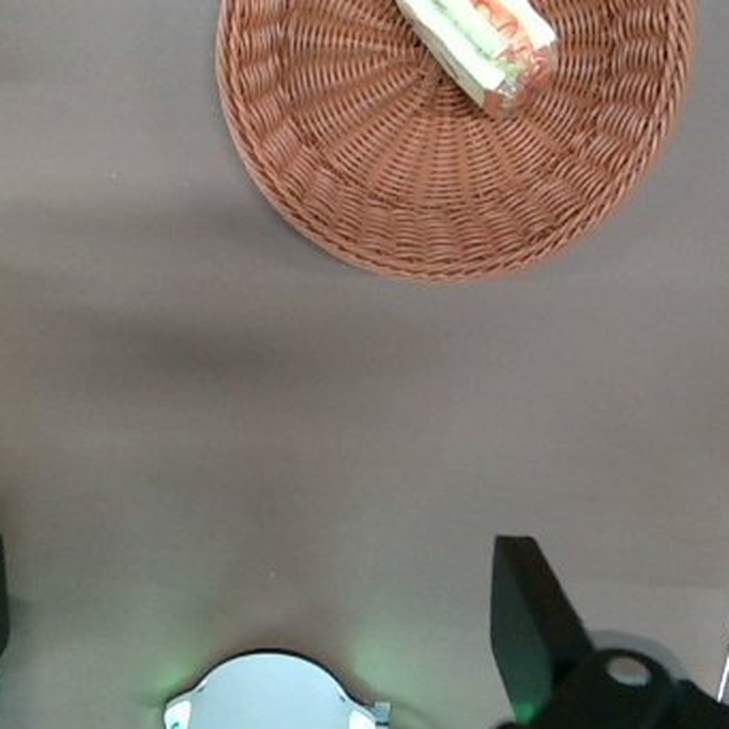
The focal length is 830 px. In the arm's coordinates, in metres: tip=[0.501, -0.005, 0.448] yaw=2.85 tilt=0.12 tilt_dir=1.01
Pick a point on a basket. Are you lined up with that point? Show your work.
Basket: pixel (312, 122)
Spot straight below the gripper: (315, 188)
Gap right in the picture ≈ -0.001 m
Gap up in the picture ≈ 0.042 m
Picture right, in the arm's axes = (cos(yaw), sin(yaw)) = (cos(2.85), sin(2.85)) = (-0.958, 0.287)
Picture up, in the arm's axes = (-sin(yaw), cos(yaw)) = (-0.287, -0.958)
Move = gap right · picture right + gap up · picture up = -0.001 · (-0.958, 0.287) + 0.042 · (-0.287, -0.958) = (-0.011, -0.041) m
New position = tip + move = (0.501, -0.005) + (-0.011, -0.041) = (0.490, -0.046) m
Length of the move = √((-0.011)² + (-0.041)²) = 0.042 m
Lined up (within 0.02 m)? 0.042 ≥ 0.02, so no
